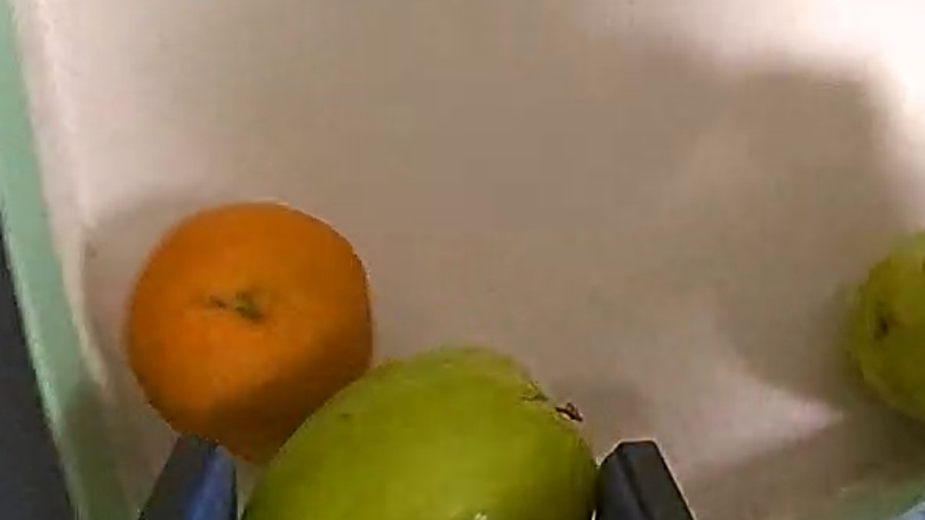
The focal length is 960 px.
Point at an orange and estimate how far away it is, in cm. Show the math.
Position in the image: (252, 303)
Endpoints: (152, 403), (342, 235)
Size in pixels = √((342 - 152)² + (403 - 235)²) = 254 px
True size ≈ 3.9 cm
Depth = focal length × true size / size in pixels = 960 × 3.9 / 254 = 14.7 cm
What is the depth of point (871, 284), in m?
0.159
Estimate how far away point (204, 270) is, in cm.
13.8
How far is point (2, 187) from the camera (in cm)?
14.3
